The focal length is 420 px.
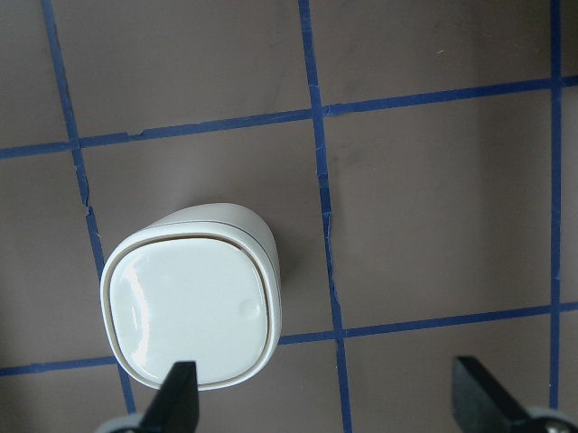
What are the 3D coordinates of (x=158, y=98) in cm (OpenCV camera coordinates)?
(-13.2, -11.2, 40.7)

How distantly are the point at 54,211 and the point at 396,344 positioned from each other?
389 mm

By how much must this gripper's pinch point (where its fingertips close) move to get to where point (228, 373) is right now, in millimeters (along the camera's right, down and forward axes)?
(-61, 62, 158)

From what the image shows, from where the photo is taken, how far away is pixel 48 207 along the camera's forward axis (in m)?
0.42

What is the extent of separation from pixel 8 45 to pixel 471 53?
1.445 feet

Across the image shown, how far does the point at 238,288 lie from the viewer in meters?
0.30

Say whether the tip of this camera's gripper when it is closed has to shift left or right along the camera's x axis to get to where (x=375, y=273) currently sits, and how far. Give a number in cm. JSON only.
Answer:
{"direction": "right", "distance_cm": 7.5}

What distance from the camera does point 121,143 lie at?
41.5cm

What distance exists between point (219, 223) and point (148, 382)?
13.7 cm

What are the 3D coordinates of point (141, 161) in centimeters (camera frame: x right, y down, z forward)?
(-15.4, -5.3, 41.9)

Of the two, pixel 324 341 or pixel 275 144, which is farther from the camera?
pixel 324 341

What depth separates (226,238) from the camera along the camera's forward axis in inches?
11.53

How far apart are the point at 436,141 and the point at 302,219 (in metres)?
0.16

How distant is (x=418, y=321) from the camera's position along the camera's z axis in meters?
0.46

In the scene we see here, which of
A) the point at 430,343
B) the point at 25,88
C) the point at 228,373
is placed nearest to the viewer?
the point at 228,373

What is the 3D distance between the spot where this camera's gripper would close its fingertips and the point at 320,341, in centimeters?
31.2

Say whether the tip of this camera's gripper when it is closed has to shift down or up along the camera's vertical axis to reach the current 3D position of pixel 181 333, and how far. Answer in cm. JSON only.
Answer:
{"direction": "down", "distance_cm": 2.8}

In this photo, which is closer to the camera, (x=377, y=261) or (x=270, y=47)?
(x=270, y=47)

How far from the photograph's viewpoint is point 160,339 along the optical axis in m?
0.31

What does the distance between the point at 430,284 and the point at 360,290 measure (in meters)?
0.07

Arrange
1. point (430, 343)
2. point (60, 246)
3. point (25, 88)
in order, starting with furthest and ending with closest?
point (430, 343), point (60, 246), point (25, 88)

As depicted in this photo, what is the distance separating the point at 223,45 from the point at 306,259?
0.749 ft

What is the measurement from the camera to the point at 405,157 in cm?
42.2

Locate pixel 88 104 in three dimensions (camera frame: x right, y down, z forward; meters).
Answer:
(-0.200, -0.107, 0.406)

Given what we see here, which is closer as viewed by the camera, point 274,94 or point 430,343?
point 274,94

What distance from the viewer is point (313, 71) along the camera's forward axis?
0.40m

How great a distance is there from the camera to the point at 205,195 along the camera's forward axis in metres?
0.43
